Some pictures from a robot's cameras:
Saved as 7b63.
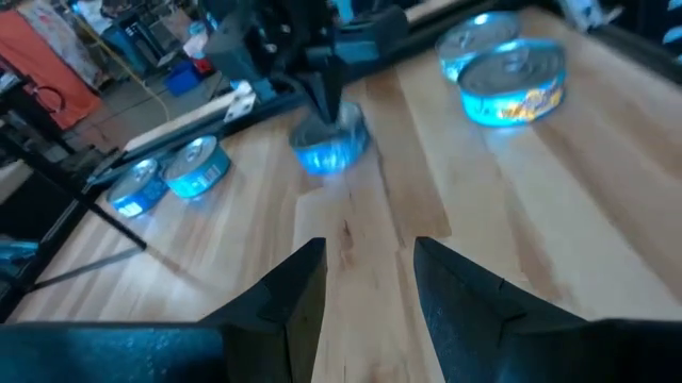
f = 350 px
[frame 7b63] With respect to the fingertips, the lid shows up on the right side of the frame.
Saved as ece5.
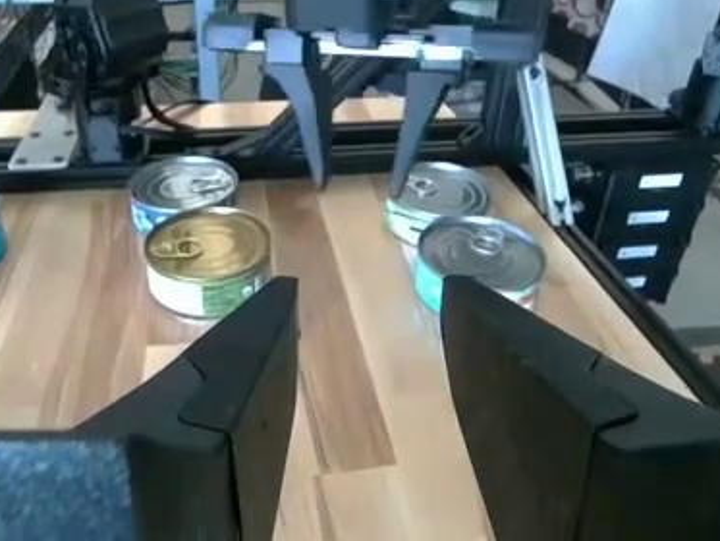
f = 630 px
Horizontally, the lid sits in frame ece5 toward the left.
